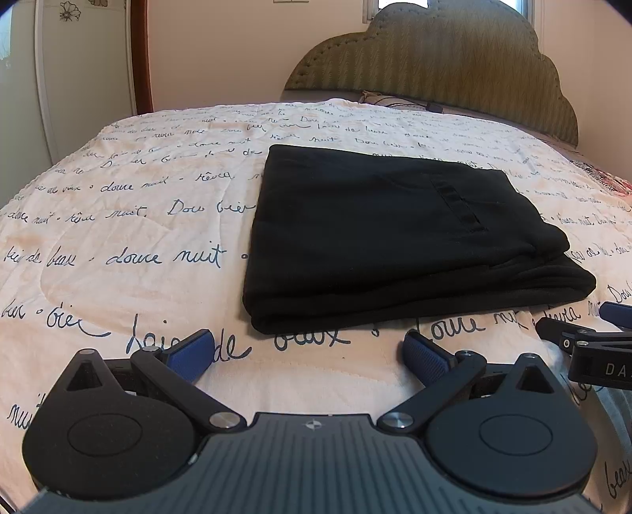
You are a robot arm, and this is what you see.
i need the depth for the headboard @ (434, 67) The headboard @ (434, 67) sits about 1.192 metres away.
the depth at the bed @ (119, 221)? Estimated at 0.215 metres.
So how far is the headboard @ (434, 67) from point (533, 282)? Somewhere around 1.559 metres.
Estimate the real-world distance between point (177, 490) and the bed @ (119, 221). It comes to 0.243 metres.
